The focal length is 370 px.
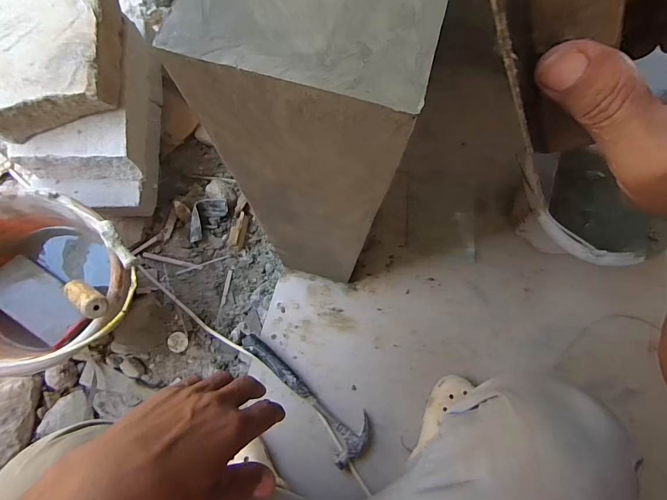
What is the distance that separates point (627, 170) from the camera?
152 millimetres

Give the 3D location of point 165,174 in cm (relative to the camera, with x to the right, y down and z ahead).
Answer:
(-38.0, -17.0, 82.5)

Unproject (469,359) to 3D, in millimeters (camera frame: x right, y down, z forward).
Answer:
(255, 204, 684)

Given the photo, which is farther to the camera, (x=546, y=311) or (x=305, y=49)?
(x=546, y=311)

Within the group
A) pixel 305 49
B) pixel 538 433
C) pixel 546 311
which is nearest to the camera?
pixel 305 49

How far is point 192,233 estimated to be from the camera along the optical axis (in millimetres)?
773

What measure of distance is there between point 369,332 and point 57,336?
20.49 inches

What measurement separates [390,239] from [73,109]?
59.3 centimetres

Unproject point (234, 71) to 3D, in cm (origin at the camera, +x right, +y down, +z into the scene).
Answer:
(-4.5, -8.1, 16.5)

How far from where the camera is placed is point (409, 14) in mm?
168

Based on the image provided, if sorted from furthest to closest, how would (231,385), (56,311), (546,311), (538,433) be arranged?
(546,311)
(56,311)
(231,385)
(538,433)

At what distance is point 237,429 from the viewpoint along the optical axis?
26.5 centimetres

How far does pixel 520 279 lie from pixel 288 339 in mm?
462

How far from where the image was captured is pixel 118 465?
0.694 feet

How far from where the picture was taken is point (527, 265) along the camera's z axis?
0.714 m

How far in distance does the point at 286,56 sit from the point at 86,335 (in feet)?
1.816

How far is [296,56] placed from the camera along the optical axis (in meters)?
0.161

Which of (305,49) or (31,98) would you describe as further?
(31,98)

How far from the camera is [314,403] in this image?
641 millimetres

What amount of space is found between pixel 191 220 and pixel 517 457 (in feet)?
2.310

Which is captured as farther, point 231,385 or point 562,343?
point 562,343

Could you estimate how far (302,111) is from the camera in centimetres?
17.9

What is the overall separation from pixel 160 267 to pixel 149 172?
195mm
